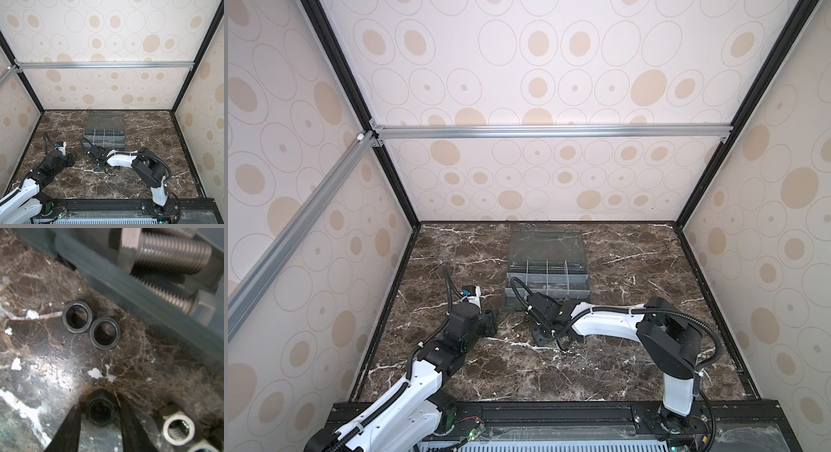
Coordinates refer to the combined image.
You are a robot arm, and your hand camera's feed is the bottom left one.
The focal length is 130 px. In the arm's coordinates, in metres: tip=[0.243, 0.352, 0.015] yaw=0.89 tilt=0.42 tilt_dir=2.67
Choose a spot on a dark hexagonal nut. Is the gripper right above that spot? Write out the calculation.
Dark hexagonal nut: at (100, 412)
Going straight down, the gripper lands at: (99, 409)
Error right in the picture ≈ 0.000 m
Error up in the picture ≈ -0.003 m
Picture right, in the arm's axes = (cos(yaw), sin(yaw)) = (cos(0.89), sin(0.89)) = (0.629, 0.777)
Picture up, in the arm's axes = (-sin(yaw), cos(yaw)) = (-0.777, 0.629)
Move = error right × picture right + error up × picture up = 0.000 × (0.629, 0.777) + (-0.003) × (-0.777, 0.629) = (0.002, -0.002) m
Target = tip + move = (0.243, 0.352) + (0.002, -0.002) = (0.245, 0.350) m
Distance to move = √(0.002² + (-0.002)²) = 0.003 m
Lined up (within 0.02 m)? 0.003 < 0.02, so yes
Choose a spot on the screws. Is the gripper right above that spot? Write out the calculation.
Screws: at (170, 253)
Going straight down, the gripper lands at: (99, 409)
Error right in the picture ≈ 0.041 m
Error up in the picture ≈ 0.096 m
Picture right, in the arm's axes = (cos(yaw), sin(yaw)) = (cos(0.89), sin(0.89)) = (0.629, 0.777)
Picture up, in the arm's axes = (-sin(yaw), cos(yaw)) = (-0.777, 0.629)
Move = error right × picture right + error up × picture up = 0.041 × (0.629, 0.777) + 0.096 × (-0.777, 0.629) = (-0.049, 0.092) m
Target = tip + move = (0.243, 0.352) + (-0.049, 0.092) = (0.194, 0.444) m
Distance to move = √((-0.049)² + 0.092²) = 0.104 m
Lined up (within 0.02 m)? 0.104 ≥ 0.02, so no
